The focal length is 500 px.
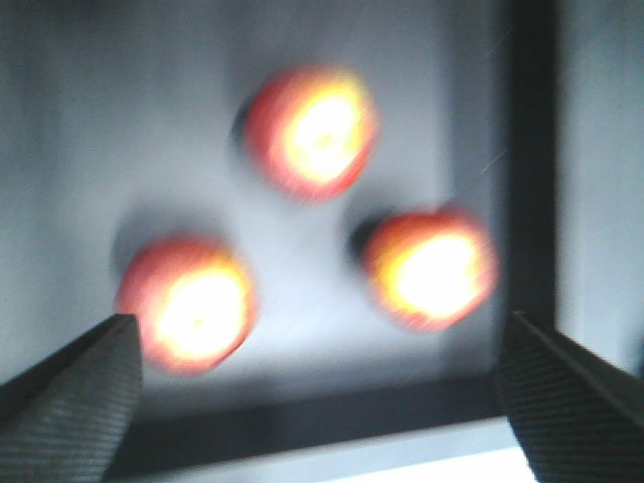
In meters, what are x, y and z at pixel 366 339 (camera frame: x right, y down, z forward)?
(0.033, 0.082, 0.357)

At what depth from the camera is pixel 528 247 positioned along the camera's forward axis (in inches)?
13.70

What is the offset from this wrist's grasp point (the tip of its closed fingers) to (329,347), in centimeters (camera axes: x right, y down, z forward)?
(0.6, 5.7, 23.3)

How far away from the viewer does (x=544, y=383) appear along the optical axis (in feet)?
0.330

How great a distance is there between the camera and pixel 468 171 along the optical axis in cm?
35.5

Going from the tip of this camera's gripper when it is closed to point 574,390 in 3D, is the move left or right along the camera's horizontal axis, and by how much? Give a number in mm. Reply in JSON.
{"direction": "right", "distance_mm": 46}

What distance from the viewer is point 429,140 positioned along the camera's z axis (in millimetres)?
345

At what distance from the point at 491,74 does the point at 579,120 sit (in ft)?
0.232

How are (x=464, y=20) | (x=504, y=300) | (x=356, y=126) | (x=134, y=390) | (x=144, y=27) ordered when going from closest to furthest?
1. (x=134, y=390)
2. (x=356, y=126)
3. (x=144, y=27)
4. (x=464, y=20)
5. (x=504, y=300)

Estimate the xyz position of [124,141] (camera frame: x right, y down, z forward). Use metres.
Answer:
(-0.118, -0.051, 0.302)

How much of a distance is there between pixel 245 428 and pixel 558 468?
0.250m

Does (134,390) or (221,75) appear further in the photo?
(221,75)

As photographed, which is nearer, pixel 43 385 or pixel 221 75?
pixel 43 385

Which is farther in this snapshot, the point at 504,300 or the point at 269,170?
the point at 504,300

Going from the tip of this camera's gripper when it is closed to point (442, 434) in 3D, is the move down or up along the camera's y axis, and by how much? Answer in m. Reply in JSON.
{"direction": "down", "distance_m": 0.097}

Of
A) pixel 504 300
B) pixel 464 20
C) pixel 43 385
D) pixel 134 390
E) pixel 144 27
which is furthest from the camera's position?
pixel 504 300

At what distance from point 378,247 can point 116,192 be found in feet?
0.534

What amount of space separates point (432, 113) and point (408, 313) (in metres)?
0.145

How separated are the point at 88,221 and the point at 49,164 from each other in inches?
1.55

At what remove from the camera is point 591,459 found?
0.281ft

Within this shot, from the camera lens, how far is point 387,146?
339mm

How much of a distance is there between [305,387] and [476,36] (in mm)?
269

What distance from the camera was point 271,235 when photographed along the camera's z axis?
0.331 metres

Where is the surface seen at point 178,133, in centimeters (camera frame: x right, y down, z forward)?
(-8.7, -5.7, 30.8)

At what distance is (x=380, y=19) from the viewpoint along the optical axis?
326 millimetres

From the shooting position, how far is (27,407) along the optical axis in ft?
0.251

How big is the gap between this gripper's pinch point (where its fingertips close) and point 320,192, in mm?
156
